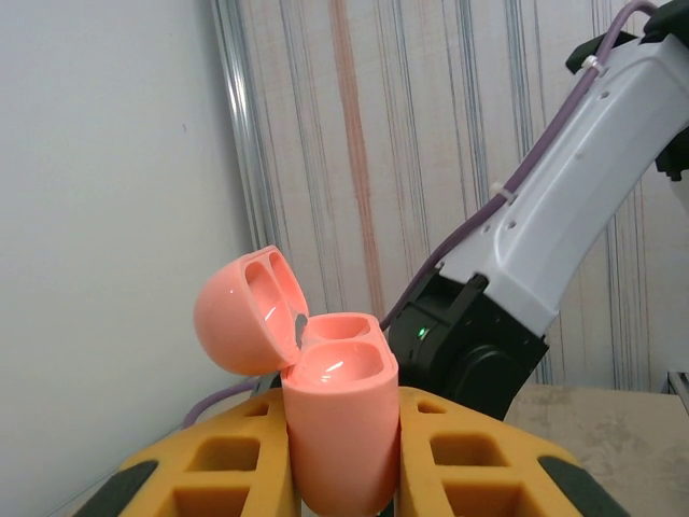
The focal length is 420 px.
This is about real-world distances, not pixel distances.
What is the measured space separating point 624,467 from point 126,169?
839 millimetres

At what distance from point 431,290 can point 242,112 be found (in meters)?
0.767

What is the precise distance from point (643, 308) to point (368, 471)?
745 millimetres

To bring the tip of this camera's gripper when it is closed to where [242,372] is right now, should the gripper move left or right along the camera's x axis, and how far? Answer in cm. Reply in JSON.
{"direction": "left", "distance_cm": 2.0}

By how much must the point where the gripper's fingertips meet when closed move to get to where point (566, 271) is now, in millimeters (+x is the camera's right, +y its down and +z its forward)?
(130, -25, 146)

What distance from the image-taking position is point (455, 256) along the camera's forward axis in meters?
0.269

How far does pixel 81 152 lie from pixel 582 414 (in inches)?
33.35

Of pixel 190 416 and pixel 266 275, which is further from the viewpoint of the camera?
pixel 190 416

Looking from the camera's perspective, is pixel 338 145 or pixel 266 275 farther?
pixel 338 145

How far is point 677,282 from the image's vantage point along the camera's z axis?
0.617 meters

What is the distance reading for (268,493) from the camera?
5.9 centimetres

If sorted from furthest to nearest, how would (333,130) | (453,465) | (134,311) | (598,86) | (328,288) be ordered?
(328,288), (333,130), (134,311), (598,86), (453,465)

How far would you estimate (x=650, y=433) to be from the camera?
512 millimetres

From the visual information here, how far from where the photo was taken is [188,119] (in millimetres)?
860

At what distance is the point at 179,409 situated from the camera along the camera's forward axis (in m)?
0.805

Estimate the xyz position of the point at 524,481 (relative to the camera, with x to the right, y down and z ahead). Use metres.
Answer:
(0.026, 0.031, 0.058)

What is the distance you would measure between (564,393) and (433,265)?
1.582 ft

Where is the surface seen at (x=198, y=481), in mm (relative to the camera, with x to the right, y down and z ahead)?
(-21, 33, 61)

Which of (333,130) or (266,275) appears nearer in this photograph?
(266,275)

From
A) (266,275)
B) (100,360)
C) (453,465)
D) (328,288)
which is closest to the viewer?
(453,465)

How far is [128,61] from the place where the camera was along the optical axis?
2.453ft

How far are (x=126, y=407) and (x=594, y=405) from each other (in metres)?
0.737

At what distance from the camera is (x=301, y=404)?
0.068 meters

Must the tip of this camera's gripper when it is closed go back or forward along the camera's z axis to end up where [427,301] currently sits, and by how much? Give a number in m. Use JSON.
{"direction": "forward", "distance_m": 0.170}

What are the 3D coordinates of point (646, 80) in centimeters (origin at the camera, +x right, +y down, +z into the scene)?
(17.4, -9.9, 23.5)

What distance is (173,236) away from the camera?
0.814 meters

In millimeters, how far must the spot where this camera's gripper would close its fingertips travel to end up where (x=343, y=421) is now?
29
